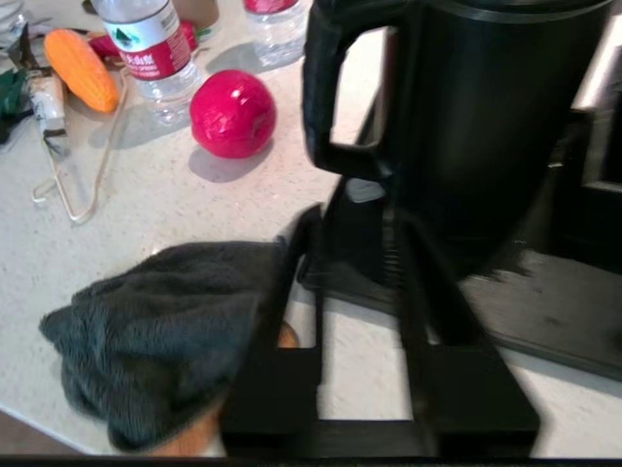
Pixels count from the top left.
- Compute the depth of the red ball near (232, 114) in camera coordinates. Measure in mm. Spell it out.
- three hundred sixty-four millimetres
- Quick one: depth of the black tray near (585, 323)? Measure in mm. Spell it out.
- two hundred ninety millimetres
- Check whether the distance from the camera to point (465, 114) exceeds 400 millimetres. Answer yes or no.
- no
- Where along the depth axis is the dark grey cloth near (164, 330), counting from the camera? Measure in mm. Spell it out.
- two hundred eighty-three millimetres
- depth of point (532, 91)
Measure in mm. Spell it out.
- two hundred twenty millimetres
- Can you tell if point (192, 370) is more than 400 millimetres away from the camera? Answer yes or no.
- no
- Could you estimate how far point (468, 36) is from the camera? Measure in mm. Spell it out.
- two hundred three millimetres
